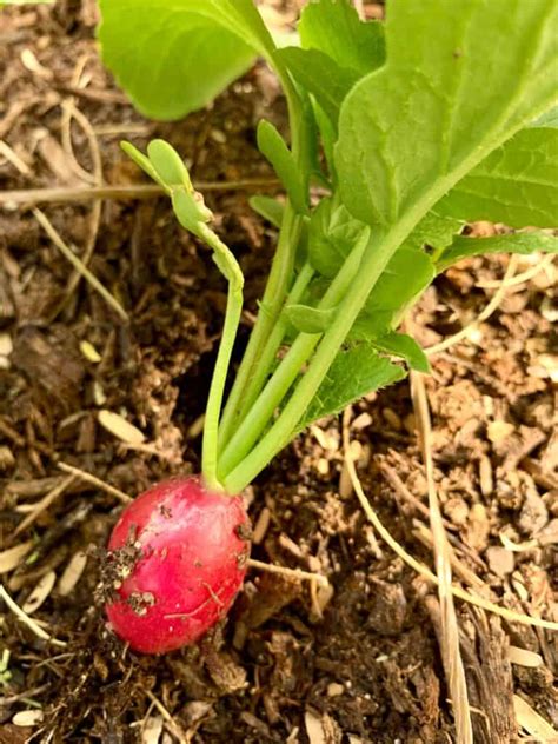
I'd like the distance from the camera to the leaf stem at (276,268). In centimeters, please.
It's 24.7 cm away.

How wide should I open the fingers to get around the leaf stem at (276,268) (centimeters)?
The leaf stem at (276,268): about 0.4 cm.

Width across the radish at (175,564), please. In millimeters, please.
About 23 mm across.

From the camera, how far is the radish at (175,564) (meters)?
Depth: 0.235 m.

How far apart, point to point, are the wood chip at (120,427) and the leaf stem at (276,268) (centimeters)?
I'd say 4.5 cm.

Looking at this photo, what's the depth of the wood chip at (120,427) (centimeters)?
26.5 cm or so.

